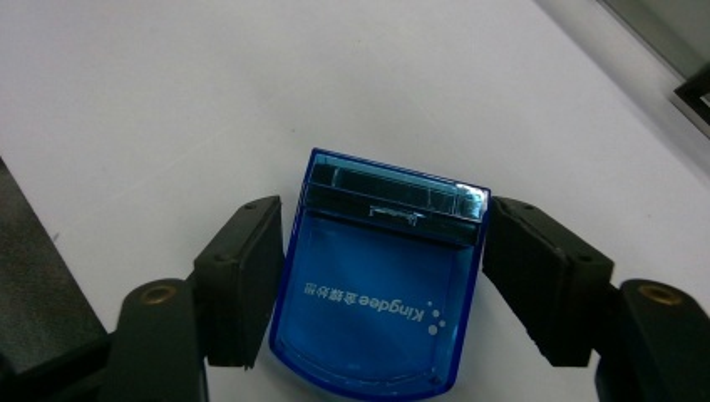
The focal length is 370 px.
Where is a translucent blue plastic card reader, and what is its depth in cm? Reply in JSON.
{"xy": [370, 317], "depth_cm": 8.5}
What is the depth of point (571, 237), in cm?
7.4
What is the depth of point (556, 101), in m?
0.131
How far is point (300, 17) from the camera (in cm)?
13.4
